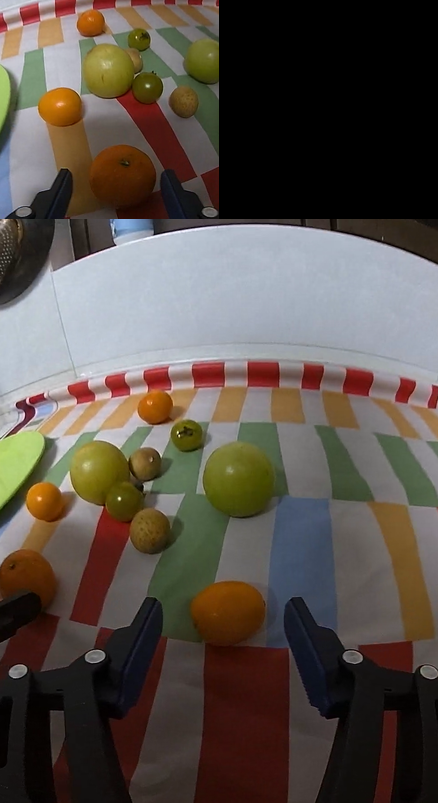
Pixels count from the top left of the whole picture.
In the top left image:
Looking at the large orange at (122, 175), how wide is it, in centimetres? 4.0 cm
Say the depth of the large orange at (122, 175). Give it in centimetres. 11.1 cm
